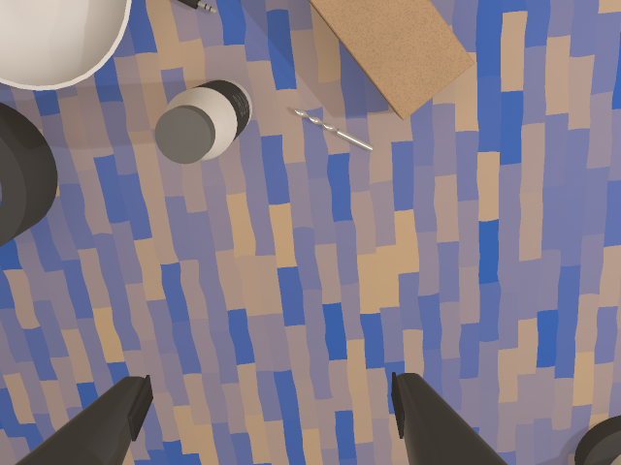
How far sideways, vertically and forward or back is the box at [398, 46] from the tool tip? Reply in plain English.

Reaching the box at [398, 46] means the fingers travel 0.066 metres to the right, 0.073 metres up and 0.247 metres forward.

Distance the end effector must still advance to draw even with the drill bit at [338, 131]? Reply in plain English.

Projected onto the approach axis, the distance from the fingertips to the drill bit at [338, 131] comes to 0.283 metres.

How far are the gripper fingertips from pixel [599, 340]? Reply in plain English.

Pixel [599, 340] sits 0.413 metres from the gripper's fingertips.

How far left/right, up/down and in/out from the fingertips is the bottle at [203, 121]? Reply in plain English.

For the tool tip to get to the bottle at [203, 121], move it 0.047 metres to the left, 0.041 metres up and 0.164 metres forward.

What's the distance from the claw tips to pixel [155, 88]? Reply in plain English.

The straight-line distance between the gripper tips and pixel [155, 88] is 0.313 metres.

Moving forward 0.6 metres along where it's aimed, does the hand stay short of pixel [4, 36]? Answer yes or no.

No.

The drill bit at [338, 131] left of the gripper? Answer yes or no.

No.

